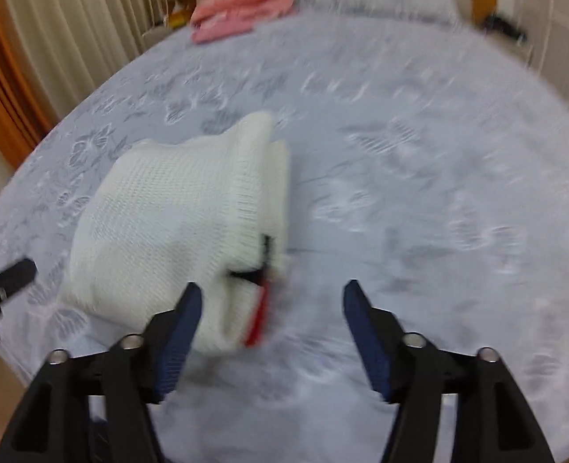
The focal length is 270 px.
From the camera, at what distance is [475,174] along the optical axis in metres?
0.329

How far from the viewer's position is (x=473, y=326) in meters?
0.214

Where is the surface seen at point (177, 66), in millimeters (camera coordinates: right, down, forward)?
(-340, -528, 716)

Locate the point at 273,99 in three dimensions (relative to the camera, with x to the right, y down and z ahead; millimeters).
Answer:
(-20, -254, 487)

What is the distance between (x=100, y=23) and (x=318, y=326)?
202.0cm

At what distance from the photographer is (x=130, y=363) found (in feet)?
0.216

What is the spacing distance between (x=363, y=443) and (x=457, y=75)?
0.800 meters

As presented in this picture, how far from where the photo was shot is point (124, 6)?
1.190 meters

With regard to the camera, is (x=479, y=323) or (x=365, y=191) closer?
(x=479, y=323)

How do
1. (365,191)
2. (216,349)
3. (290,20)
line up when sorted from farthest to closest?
(290,20), (365,191), (216,349)

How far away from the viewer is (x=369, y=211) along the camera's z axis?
309 millimetres

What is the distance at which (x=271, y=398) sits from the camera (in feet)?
0.672

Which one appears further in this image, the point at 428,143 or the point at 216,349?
the point at 428,143

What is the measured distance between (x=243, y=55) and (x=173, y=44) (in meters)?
0.559

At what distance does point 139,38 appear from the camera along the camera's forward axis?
4.783ft

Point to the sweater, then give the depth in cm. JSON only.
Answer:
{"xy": [183, 232], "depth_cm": 23.8}

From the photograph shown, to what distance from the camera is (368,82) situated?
503 millimetres

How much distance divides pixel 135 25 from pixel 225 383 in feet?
7.457
